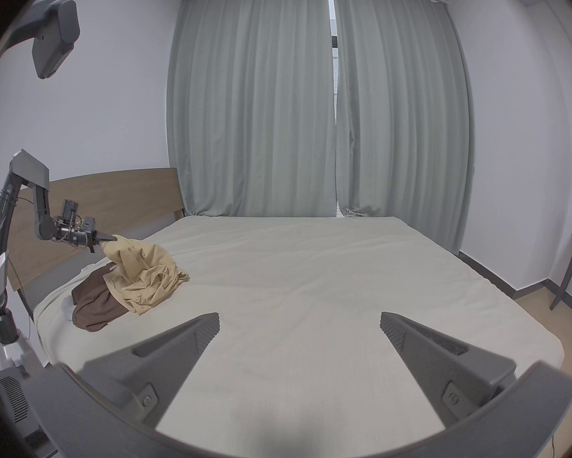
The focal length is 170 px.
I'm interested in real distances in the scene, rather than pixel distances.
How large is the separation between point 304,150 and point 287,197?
0.412m

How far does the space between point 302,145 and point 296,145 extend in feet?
0.155

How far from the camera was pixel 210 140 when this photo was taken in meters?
1.347

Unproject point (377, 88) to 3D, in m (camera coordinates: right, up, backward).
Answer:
(0.692, 1.097, -1.009)

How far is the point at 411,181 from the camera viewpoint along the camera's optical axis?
1232 millimetres

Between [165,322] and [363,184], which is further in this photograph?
[363,184]

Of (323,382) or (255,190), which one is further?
(255,190)

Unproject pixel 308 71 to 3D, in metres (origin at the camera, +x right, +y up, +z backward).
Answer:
(0.153, 1.245, -1.078)

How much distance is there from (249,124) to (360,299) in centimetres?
144.8

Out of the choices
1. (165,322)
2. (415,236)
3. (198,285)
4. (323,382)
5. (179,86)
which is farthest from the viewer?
(179,86)

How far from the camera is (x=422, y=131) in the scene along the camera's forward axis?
1.062 metres

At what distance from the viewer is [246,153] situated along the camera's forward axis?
4.548ft

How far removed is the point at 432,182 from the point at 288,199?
128.6cm

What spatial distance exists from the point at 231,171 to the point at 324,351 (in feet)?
4.679

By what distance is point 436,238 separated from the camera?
1.294 metres

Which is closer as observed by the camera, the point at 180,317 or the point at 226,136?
the point at 180,317

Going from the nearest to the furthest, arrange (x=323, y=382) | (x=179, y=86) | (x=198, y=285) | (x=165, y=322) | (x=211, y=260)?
(x=323, y=382)
(x=165, y=322)
(x=198, y=285)
(x=211, y=260)
(x=179, y=86)

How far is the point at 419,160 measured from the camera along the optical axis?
1160 millimetres

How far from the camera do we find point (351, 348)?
0.325m

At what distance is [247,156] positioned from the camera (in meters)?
1.392

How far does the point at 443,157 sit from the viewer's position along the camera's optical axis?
1.062 m

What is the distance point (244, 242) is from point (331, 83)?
135.4cm

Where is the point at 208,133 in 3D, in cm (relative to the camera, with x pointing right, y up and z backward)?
(-68.0, 82.0, -133.6)
